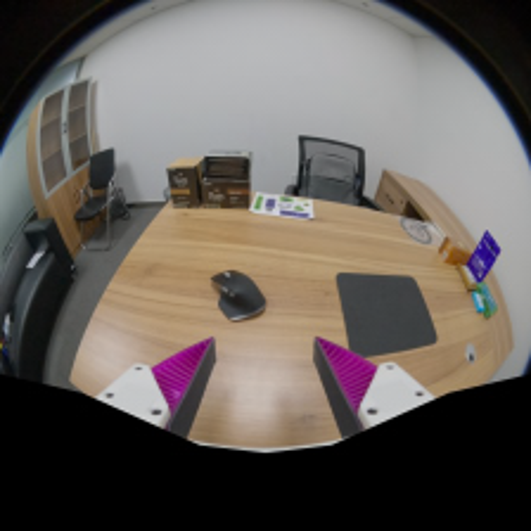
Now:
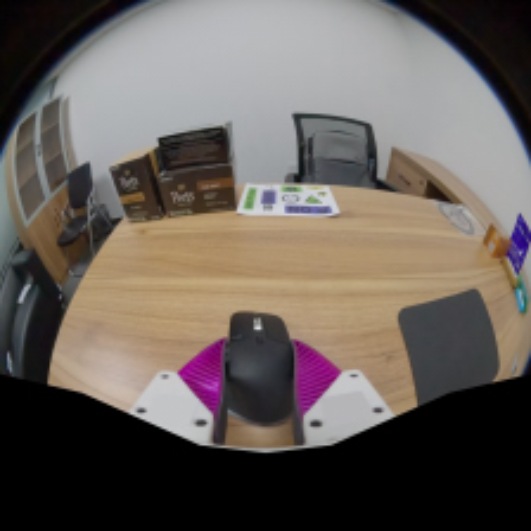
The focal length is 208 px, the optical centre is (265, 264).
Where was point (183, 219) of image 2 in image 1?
[214, 210]
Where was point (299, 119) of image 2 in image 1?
[303, 141]
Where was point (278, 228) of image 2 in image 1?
[273, 223]
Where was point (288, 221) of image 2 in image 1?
[280, 219]
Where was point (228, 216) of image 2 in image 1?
[243, 212]
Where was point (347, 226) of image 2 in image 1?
[317, 226]
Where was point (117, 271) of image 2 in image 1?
[169, 236]
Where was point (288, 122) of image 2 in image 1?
[293, 141]
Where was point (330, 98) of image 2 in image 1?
[336, 120]
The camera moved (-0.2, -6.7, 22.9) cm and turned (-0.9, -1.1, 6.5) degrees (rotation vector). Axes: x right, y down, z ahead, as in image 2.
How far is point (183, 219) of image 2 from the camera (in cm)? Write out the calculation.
In image 1: (214, 210)
Lens distortion: too large to triangulate
Depth by eye ≈ 38.6 cm
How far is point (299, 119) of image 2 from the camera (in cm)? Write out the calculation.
In image 1: (303, 141)
Lens distortion: too large to triangulate
Depth by eye ≈ 76.9 cm
